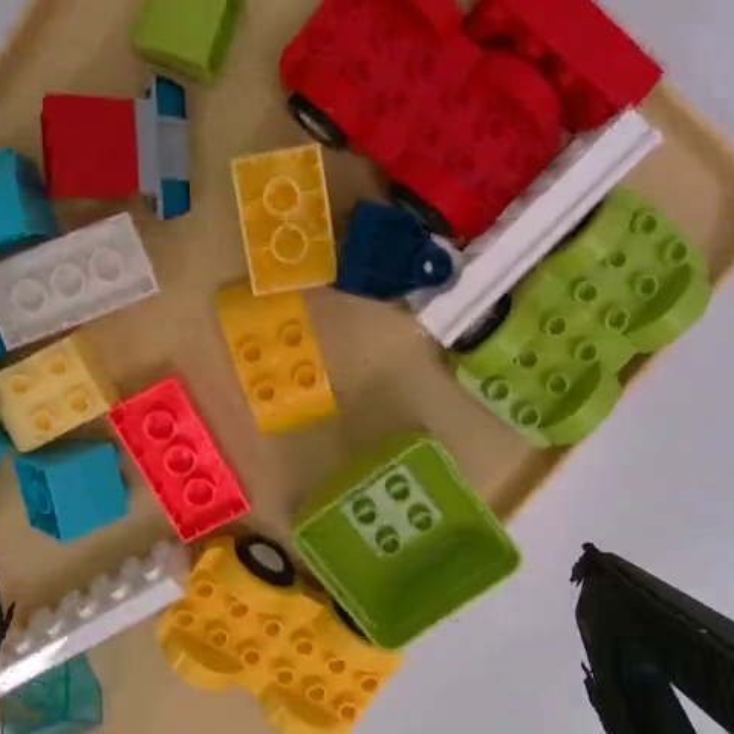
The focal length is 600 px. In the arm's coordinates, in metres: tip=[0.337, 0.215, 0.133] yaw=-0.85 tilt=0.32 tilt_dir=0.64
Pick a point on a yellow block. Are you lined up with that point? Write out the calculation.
Yellow block: at (280, 184)
Spot straight below the gripper: (282, 411)
Gap right in the image ~ 0.000 m
Gap up in the image ~ 0.084 m
Image right, in the arm's axes = (cos(yaw), sin(yaw)) = (cos(-0.85), sin(-0.85)) = (0.660, -0.751)
Image up, in the arm's axes = (-sin(yaw), cos(yaw)) = (0.751, 0.660)
Move = gap right * image right + gap up * image up = 0.000 * (0.660, -0.751) + 0.084 * (0.751, 0.660) = (0.063, 0.055) m
Goal = tip + move = (0.337, 0.215) + (0.063, 0.055) = (0.400, 0.270) m
Length of the move = sqrt(0.063**2 + 0.055**2) = 0.084 m
Lined up (within 0.02 m)? 0.084 >= 0.02, so no
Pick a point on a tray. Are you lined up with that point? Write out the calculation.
Tray: at (69, 46)
Spot straight below the gripper: (282, 411)
Gap right in the image ~ -0.078 m
Gap up in the image ~ 0.137 m
Image right, in the arm's axes = (cos(yaw), sin(yaw)) = (cos(-0.85), sin(-0.85)) = (0.660, -0.751)
Image up, in the arm's axes = (-sin(yaw), cos(yaw)) = (0.751, 0.660)
Move = gap right * image right + gap up * image up = -0.078 * (0.660, -0.751) + 0.137 * (0.751, 0.660) = (0.051, 0.149) m
Goal = tip + move = (0.337, 0.215) + (0.051, 0.149) = (0.388, 0.364) m
Length of the move = sqrt(0.051**2 + 0.149**2) = 0.157 m
Lined up (within 0.02 m)? 0.157 >= 0.02, so no
